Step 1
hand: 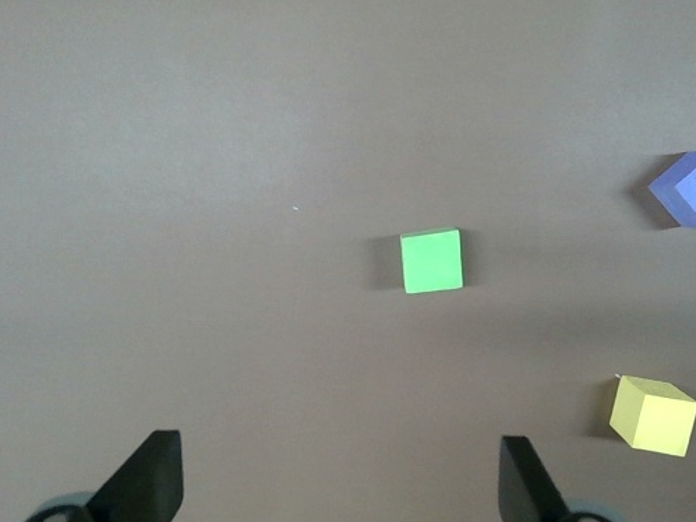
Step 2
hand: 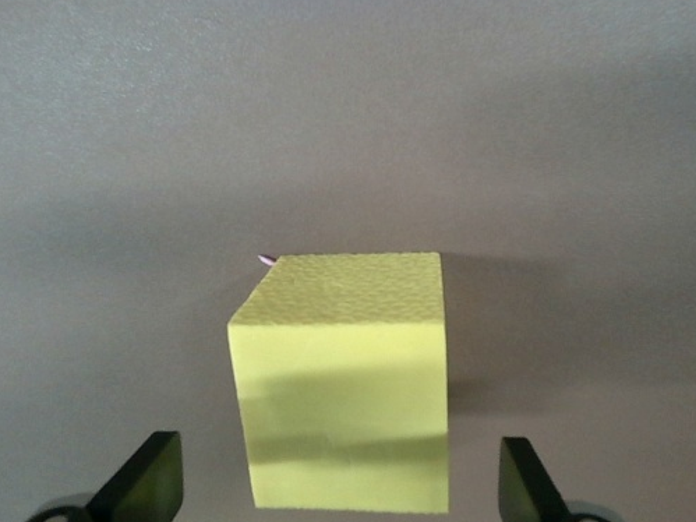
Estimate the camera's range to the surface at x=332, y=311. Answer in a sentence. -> The surface at x=332, y=311 is at a depth of 15.1 centimeters.
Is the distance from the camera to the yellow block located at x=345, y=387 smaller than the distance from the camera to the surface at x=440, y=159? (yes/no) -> yes
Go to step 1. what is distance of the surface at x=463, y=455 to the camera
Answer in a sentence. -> The surface at x=463, y=455 is at a depth of 64.8 centimeters.
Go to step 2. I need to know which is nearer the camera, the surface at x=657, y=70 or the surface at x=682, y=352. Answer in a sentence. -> Of the surface at x=657, y=70 and the surface at x=682, y=352, the lower depth value goes to the surface at x=657, y=70.
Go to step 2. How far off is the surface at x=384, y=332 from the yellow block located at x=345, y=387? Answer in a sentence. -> The yellow block located at x=345, y=387 and the surface at x=384, y=332 sit about 2.0 centimeters from each other.
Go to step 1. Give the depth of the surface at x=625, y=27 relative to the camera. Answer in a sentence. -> In camera coordinates, the surface at x=625, y=27 has a depth of 57.0 centimeters.
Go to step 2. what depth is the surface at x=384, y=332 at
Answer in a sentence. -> By my estimate, the surface at x=384, y=332 is 14.1 centimeters from the camera.
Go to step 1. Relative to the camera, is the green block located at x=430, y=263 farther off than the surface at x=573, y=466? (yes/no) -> no
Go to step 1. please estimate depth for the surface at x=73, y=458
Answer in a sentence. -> Measured from the camera, the surface at x=73, y=458 is 67.7 centimeters away.
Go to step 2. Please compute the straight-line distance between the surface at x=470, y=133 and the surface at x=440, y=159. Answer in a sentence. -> The direct distance between the surface at x=470, y=133 and the surface at x=440, y=159 works out to 1.3 centimeters.
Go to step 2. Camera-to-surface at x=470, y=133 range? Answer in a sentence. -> Measured from the camera, the surface at x=470, y=133 is 17.9 centimeters away.
